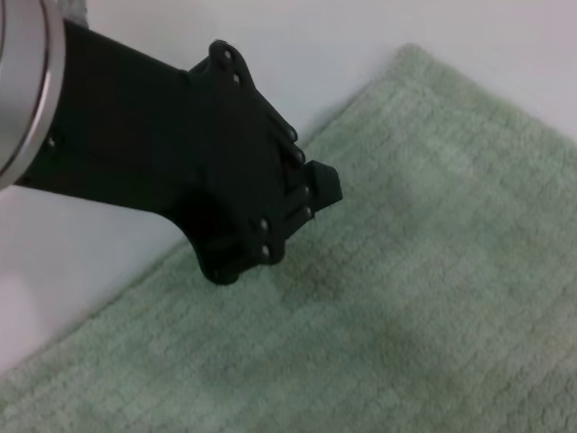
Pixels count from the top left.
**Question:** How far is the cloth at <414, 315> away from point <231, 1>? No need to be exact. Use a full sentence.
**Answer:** The segment joining the cloth at <414, 315> and point <231, 1> has a length of 235 mm.

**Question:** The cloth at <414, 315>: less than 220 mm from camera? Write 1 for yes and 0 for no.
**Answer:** 0

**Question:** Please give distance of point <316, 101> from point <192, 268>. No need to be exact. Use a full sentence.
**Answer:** As the crow flies, point <316, 101> to point <192, 268> is 125 mm.

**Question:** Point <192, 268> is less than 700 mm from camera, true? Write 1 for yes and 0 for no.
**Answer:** 1

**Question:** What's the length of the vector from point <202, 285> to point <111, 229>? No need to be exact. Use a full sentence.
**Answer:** The 3D distance between point <202, 285> and point <111, 229> comes to 61 mm.

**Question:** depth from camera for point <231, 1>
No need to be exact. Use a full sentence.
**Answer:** The distance between the lens and point <231, 1> is 401 mm.

